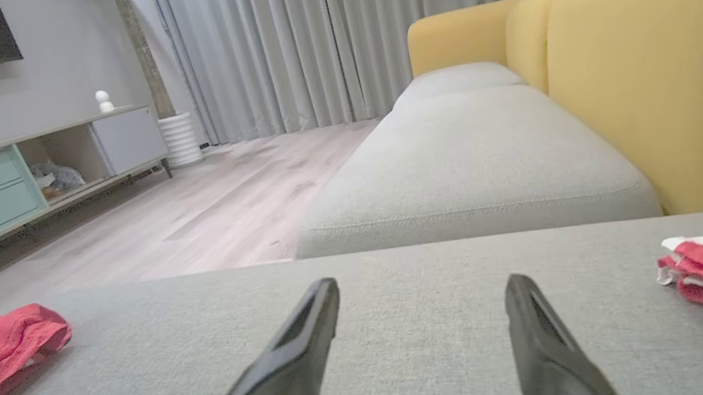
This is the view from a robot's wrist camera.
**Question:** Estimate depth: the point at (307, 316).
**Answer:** 9.5 cm

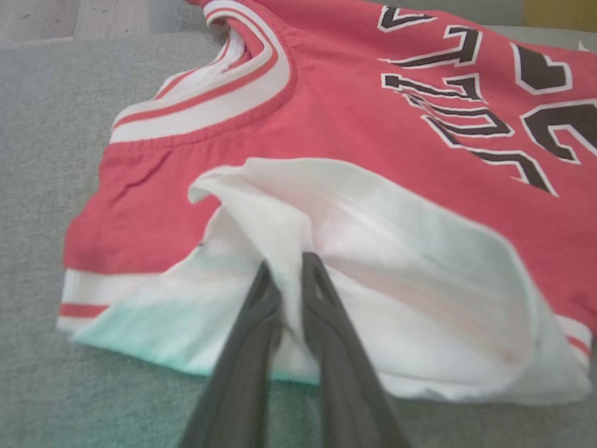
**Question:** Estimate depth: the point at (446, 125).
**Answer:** 15.5 cm

